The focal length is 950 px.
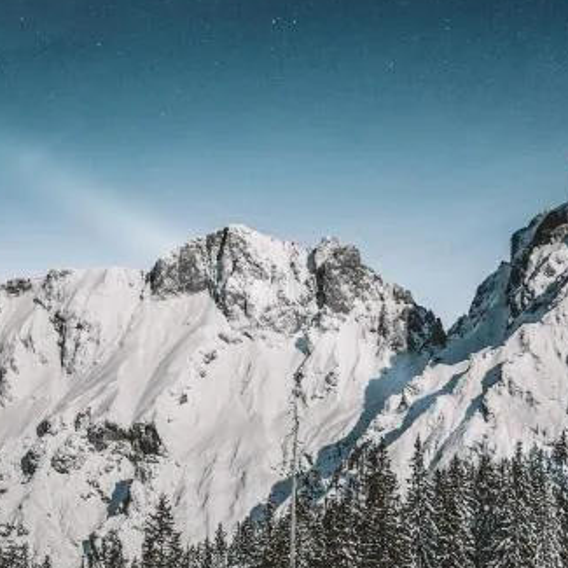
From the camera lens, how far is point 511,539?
176ft

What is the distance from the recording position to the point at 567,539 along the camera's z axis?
76.0 metres

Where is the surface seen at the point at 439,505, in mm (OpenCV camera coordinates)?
(10830, 15499, 64539)

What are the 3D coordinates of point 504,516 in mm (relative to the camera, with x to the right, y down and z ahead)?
(13381, 14150, 55943)

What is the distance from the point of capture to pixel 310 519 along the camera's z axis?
60621 millimetres

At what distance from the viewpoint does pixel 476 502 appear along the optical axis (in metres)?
71.1

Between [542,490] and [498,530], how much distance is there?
19380 mm

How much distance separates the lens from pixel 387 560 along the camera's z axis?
56894mm

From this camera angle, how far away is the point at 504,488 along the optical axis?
6408 cm

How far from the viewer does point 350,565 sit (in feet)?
177

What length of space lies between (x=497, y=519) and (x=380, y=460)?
17.2 metres

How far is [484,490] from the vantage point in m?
70.0

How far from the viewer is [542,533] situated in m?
65.1

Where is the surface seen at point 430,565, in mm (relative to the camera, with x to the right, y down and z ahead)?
(9649, 18568, 60738)
